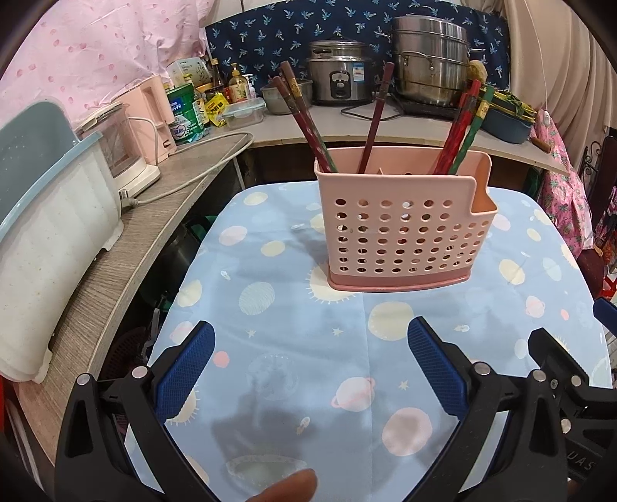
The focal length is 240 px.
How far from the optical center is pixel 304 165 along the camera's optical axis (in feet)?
2.38

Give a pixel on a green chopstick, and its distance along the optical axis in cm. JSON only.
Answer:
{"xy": [471, 136], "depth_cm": 16.2}

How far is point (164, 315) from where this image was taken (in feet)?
1.49

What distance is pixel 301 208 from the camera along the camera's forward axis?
0.40 metres

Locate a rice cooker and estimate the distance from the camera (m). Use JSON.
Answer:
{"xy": [339, 81], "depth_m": 0.661}

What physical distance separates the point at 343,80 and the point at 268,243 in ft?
2.21

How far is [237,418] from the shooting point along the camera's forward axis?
0.597 feet

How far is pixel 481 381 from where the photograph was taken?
2.14 inches

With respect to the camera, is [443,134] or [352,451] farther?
[443,134]

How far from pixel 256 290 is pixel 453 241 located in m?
0.23

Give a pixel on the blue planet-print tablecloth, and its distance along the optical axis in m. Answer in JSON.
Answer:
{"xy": [293, 321], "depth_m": 0.254}

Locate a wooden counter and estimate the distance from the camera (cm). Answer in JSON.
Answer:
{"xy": [127, 247], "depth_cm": 28.9}

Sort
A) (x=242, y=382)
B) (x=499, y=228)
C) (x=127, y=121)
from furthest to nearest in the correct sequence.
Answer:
(x=127, y=121), (x=499, y=228), (x=242, y=382)

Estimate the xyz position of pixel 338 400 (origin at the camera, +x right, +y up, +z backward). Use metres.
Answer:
(0.027, -0.139, -0.188)

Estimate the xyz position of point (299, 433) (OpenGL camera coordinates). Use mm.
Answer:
(-9, -166, -170)

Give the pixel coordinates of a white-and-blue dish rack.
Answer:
(50, 216)

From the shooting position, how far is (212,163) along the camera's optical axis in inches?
17.41

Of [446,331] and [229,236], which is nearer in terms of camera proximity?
[446,331]

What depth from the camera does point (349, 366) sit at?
21.0cm

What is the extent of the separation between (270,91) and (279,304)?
739mm

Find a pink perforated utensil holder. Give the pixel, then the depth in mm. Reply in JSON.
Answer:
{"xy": [405, 228], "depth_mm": 205}

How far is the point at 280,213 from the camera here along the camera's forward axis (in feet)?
1.29

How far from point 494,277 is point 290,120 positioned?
697mm
